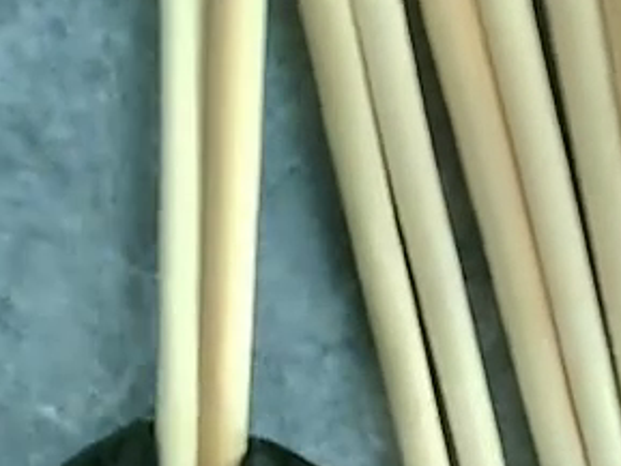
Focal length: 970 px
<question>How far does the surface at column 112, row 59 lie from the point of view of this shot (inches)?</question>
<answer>4.5</answer>
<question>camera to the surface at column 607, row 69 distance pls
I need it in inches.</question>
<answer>4.5</answer>
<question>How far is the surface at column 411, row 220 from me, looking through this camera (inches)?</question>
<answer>4.6</answer>
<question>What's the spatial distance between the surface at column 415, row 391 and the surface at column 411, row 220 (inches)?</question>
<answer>0.9</answer>
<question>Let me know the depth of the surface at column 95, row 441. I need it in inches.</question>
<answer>4.9</answer>
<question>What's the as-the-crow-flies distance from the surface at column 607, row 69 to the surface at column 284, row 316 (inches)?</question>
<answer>1.9</answer>
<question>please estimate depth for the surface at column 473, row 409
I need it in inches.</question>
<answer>4.8</answer>
